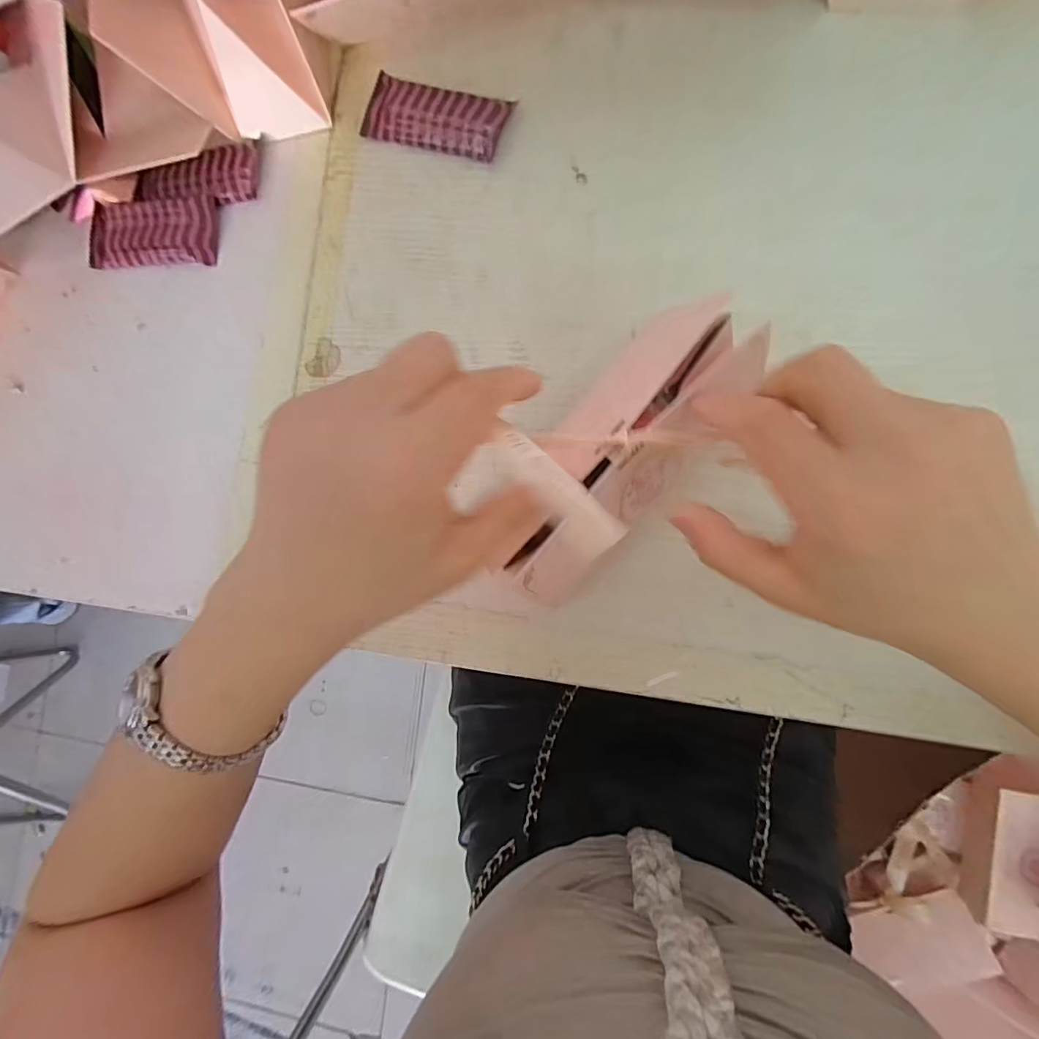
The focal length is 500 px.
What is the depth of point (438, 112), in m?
0.323
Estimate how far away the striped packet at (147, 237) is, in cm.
35.0
